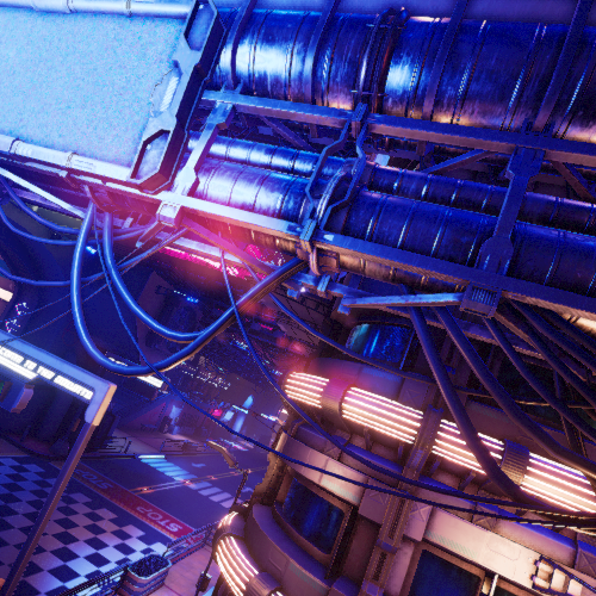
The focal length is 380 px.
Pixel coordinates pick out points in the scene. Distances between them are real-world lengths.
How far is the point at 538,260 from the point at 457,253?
3.26ft

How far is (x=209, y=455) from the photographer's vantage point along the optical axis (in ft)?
144

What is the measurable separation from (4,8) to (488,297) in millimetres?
10359

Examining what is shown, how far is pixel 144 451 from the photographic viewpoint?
32829mm

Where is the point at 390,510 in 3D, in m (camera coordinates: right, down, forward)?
(1.87, 4.34, 7.52)

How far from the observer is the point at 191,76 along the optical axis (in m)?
5.96

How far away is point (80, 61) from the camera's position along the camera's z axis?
6.89 metres

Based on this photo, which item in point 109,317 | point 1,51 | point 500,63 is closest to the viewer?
point 500,63

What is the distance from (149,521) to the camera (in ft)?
64.7

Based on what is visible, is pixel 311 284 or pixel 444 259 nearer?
pixel 444 259

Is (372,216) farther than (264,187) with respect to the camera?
No

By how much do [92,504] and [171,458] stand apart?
17051mm

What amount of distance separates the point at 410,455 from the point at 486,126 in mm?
6168

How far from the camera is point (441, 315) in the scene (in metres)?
6.23

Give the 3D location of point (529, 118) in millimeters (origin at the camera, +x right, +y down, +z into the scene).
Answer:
(3281, -2517, 5883)

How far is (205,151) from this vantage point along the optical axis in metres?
6.87

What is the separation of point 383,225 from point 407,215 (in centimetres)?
38

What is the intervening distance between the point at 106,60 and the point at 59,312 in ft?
78.3

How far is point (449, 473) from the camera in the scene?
8318 mm

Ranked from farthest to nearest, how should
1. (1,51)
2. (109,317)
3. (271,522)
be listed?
(109,317)
(271,522)
(1,51)

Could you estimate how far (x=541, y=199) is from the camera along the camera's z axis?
643 cm

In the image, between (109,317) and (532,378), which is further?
(109,317)

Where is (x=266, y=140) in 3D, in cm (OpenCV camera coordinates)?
(-101, -482, 1224)
